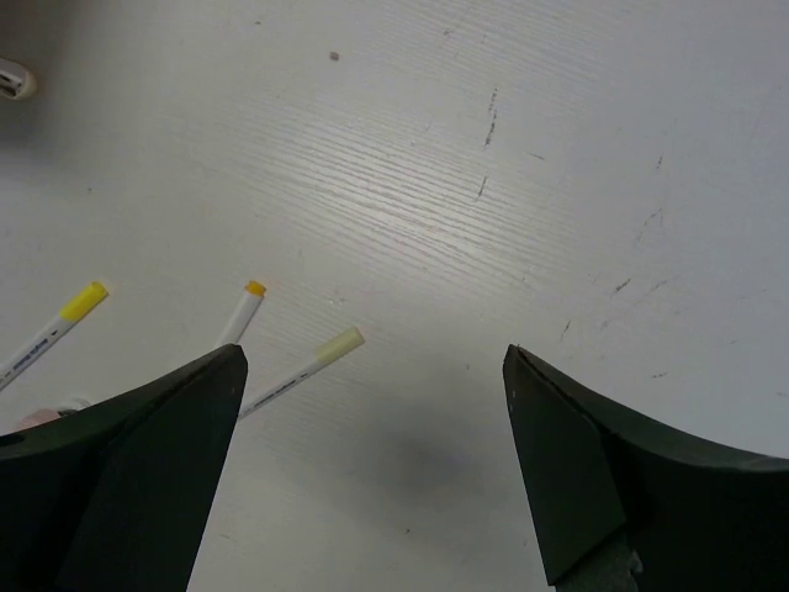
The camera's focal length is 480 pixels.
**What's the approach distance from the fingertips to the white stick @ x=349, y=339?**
The white stick @ x=349, y=339: 3.8 in.

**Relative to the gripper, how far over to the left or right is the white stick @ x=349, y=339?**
That's 0.9 in to the left.

